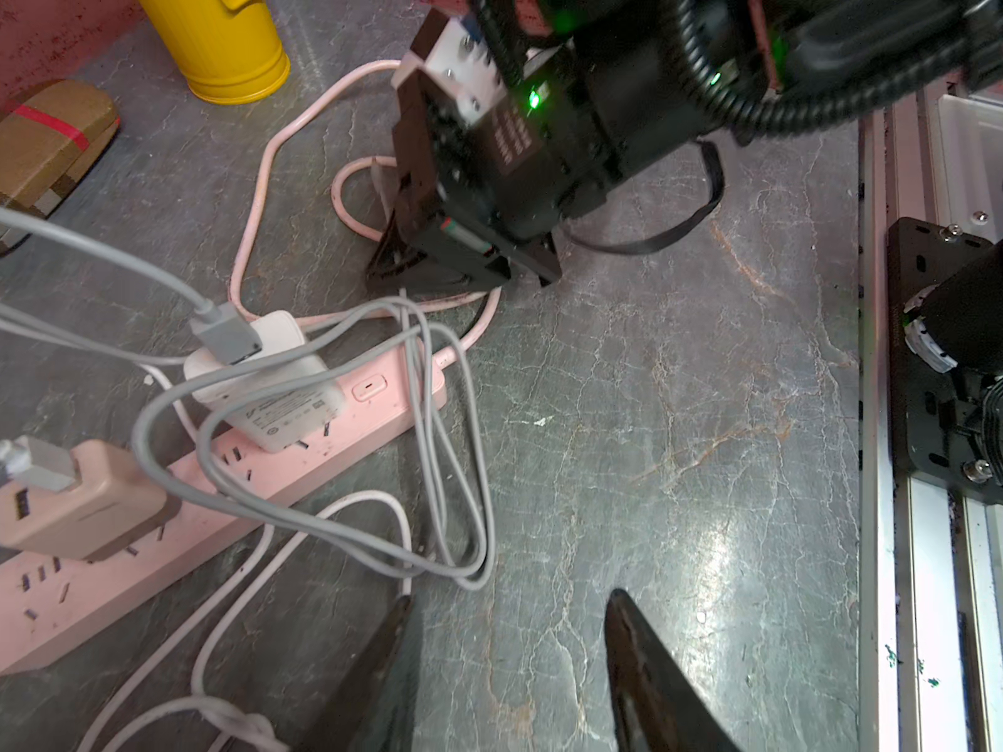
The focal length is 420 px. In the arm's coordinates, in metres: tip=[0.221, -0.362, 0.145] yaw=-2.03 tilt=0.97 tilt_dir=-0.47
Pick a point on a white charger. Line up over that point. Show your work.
White charger: pixel (269, 384)
Where the gripper would land: (508, 617)
Offset right in the picture: about -0.103 m
Offset up in the picture: about 0.081 m
Picture right, in the arm's axes = (cos(yaw), sin(yaw)) = (cos(-2.03), sin(-2.03)) = (-0.443, -0.896)
Picture up, in the arm's axes = (-sin(yaw), cos(yaw)) = (0.896, -0.443)
Move = offset right * picture right + offset up * picture up = -0.103 * (-0.443, -0.896) + 0.081 * (0.896, -0.443) = (0.118, 0.056) m
Target = tip + move = (0.221, -0.362) + (0.118, 0.056) = (0.339, -0.306) m
Length of the move = sqrt(0.118^2 + 0.056^2) = 0.131 m
Lined up before moving (within 0.02 m)? 0.131 >= 0.02, so no
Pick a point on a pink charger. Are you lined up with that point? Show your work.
Pink charger: pixel (78, 514)
Where the gripper would land: (508, 617)
Offset right in the picture: about -0.171 m
Offset up in the picture: about 0.034 m
Picture right, in the arm's axes = (cos(yaw), sin(yaw)) = (cos(-2.03), sin(-2.03)) = (-0.443, -0.896)
Picture up, in the arm's axes = (-sin(yaw), cos(yaw)) = (0.896, -0.443)
Move = offset right * picture right + offset up * picture up = -0.171 * (-0.443, -0.896) + 0.034 * (0.896, -0.443) = (0.106, 0.138) m
Target = tip + move = (0.221, -0.362) + (0.106, 0.138) = (0.327, -0.224) m
Length of the move = sqrt(0.106^2 + 0.138^2) = 0.174 m
Lined up (within 0.02 m)? 0.174 >= 0.02, so no
